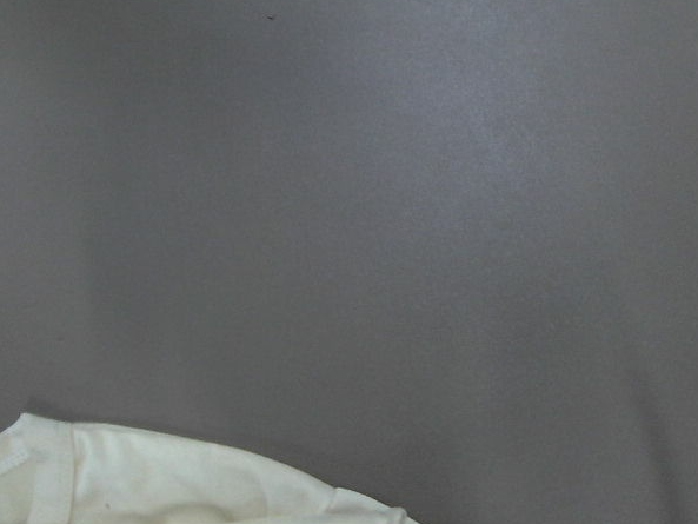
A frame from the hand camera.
foreground pick, the spot at (x=62, y=206) vs the spot at (x=374, y=477): the spot at (x=374, y=477)
lens-to-spot at (x=452, y=450) distance: 21.4 centimeters
the spot at (x=10, y=350) range from camera: 24.2 centimeters
the spot at (x=506, y=432) to the spot at (x=10, y=350) straight line: 21.8 centimeters
est. distance the spot at (x=145, y=143) to the spot at (x=458, y=79): 14.7 centimeters
